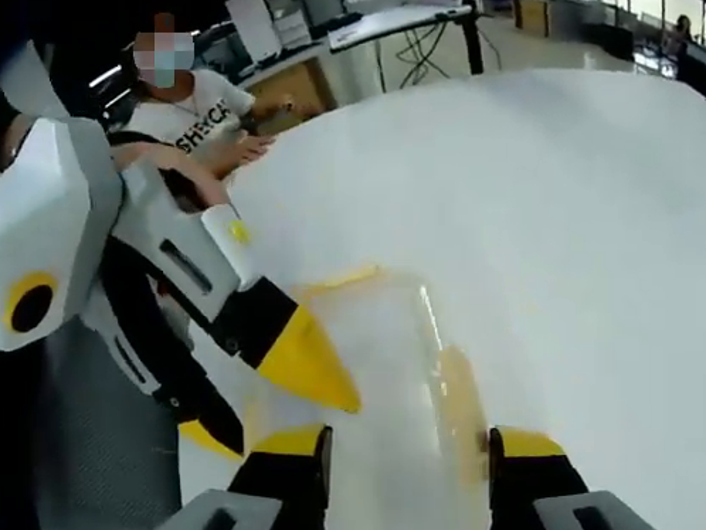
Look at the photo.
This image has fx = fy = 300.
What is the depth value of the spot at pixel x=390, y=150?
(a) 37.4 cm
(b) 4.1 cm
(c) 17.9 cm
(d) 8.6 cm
a
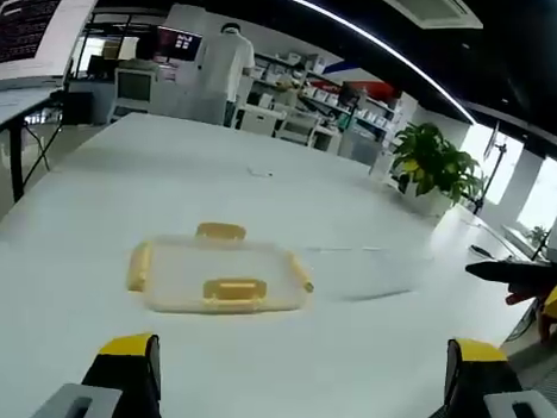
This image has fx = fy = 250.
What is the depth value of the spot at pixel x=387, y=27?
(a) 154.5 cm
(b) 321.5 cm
b
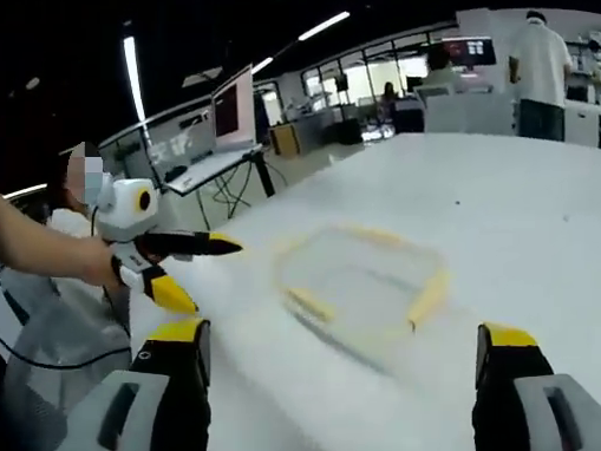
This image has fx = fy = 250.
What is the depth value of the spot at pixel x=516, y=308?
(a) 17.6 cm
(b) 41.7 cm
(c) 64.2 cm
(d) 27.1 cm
a
